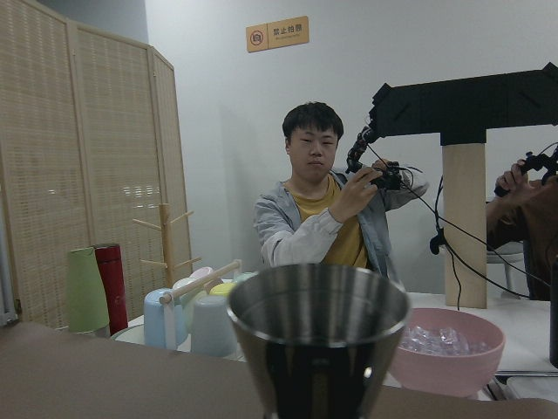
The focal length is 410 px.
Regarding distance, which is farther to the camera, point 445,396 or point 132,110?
point 132,110

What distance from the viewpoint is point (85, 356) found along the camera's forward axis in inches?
23.39

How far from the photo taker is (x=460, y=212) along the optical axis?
97.7 cm

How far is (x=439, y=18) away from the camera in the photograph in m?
2.134

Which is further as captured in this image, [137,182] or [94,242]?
[137,182]

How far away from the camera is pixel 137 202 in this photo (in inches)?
69.92

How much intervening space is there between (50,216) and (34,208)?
0.238 feet

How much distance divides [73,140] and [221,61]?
1376 mm

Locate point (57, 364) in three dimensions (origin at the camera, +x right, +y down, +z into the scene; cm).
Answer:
(-31.4, 21.5, 57.1)

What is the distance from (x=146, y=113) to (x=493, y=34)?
176.1 cm

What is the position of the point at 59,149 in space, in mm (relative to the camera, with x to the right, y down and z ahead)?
(-761, -215, 1402)

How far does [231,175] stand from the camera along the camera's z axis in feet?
8.760

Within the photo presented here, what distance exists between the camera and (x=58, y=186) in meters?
1.397

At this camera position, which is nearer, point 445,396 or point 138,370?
point 445,396

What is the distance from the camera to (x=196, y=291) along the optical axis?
71.8 cm

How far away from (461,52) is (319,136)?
136.5 cm

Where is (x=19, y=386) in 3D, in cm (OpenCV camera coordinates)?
(-33.3, 22.3, 51.6)

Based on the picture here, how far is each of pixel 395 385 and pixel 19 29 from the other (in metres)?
1.432

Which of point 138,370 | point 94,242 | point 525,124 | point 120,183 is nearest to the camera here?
point 138,370

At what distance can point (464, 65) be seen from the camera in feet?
6.947

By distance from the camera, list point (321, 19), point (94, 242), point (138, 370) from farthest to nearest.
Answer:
point (321, 19) > point (94, 242) > point (138, 370)

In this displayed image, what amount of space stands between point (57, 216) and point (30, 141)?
0.262m

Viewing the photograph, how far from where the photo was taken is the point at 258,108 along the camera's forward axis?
2.546 m
